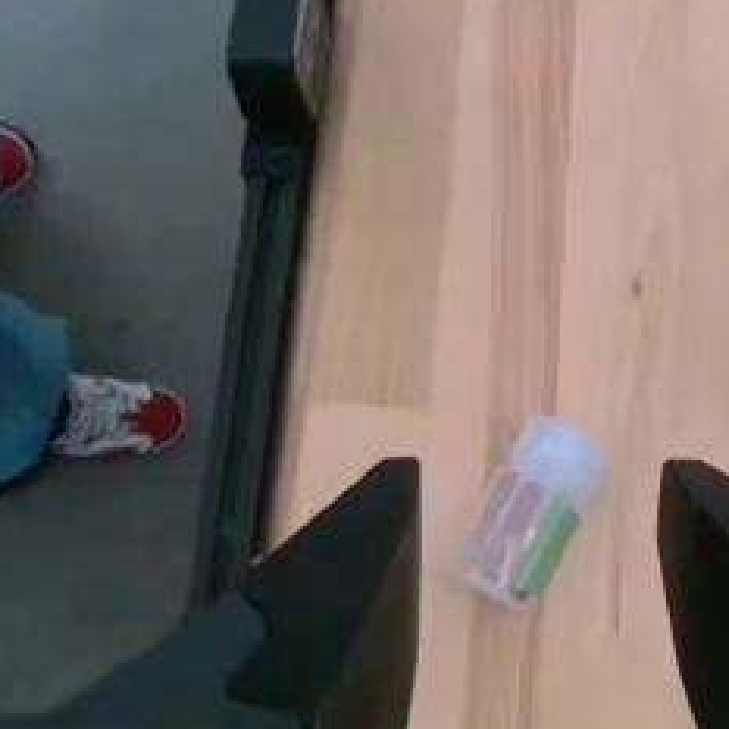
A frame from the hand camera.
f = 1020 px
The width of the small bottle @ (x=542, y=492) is 0.032 meters.
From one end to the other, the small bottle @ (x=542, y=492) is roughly 0.064 meters.
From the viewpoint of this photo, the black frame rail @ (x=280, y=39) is 0.353 meters away.
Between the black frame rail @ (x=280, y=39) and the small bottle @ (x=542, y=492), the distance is 0.180 meters.
